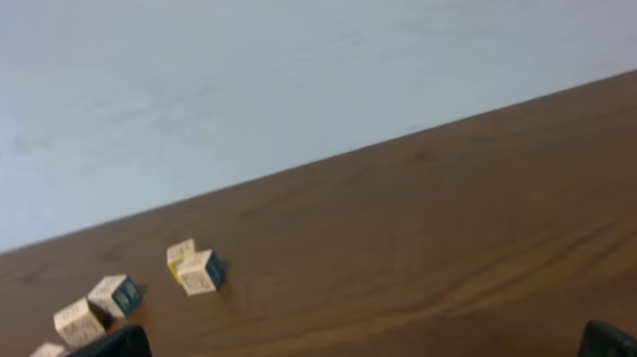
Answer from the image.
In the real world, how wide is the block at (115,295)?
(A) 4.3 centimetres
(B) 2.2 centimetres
(A)

